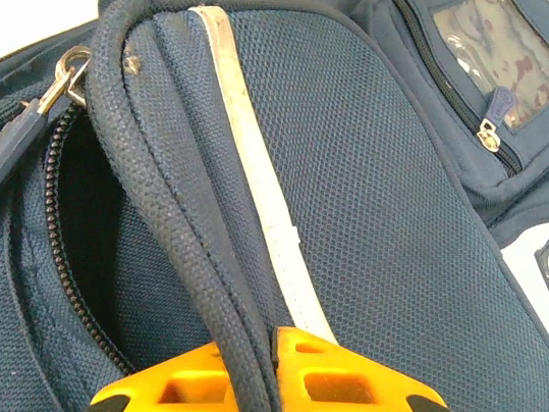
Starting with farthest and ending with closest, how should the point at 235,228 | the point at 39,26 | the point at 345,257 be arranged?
the point at 39,26 > the point at 345,257 > the point at 235,228

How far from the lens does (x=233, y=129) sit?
0.095 m

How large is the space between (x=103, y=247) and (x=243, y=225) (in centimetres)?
4.1

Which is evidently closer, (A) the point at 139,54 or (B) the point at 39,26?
(A) the point at 139,54

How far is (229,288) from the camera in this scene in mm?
67

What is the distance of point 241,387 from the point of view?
61mm

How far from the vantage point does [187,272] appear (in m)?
0.063

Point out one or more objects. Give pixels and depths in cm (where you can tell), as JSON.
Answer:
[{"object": "small clear-window pocket", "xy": [482, 52]}, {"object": "zip", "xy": [61, 258], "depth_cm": 9.4}]

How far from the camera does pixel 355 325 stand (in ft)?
0.382

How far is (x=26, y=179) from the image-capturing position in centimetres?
9.4

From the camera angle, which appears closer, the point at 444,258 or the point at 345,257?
the point at 345,257

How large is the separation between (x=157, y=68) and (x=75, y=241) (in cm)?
5.0

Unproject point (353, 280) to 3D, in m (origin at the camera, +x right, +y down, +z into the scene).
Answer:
(0.023, 0.022, 0.118)

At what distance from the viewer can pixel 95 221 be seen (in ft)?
0.334

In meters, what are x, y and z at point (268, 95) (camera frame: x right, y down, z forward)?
(-0.002, -0.029, 0.105)

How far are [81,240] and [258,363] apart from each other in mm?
62

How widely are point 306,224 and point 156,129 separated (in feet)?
0.177

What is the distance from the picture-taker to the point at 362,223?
0.122 m
